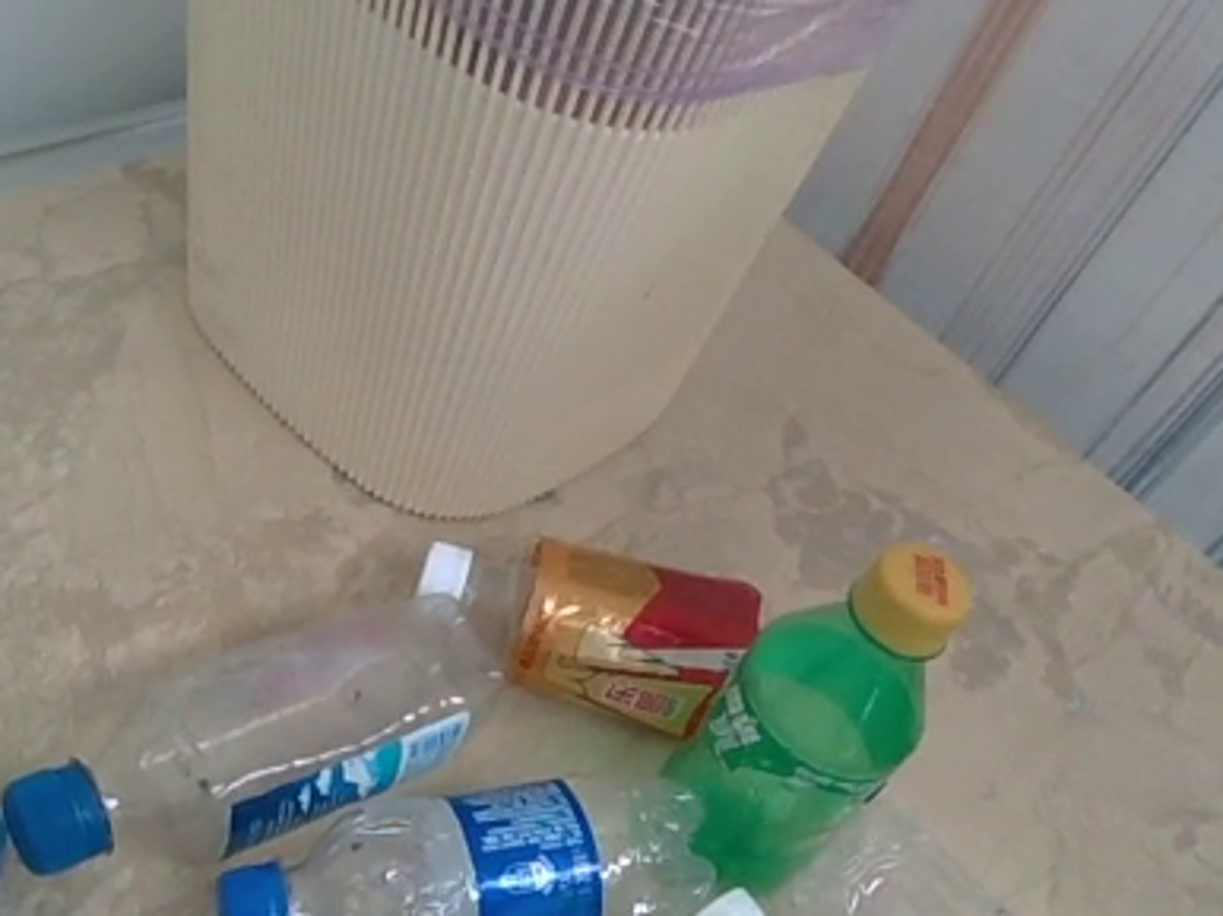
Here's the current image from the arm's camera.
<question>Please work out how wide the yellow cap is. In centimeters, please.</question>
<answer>About 3.2 cm.</answer>
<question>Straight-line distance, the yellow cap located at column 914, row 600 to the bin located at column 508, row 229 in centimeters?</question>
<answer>About 18.1 cm.</answer>
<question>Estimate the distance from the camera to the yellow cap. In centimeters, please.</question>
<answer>About 34.7 cm.</answer>
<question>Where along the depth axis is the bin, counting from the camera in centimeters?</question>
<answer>About 40.9 cm.</answer>
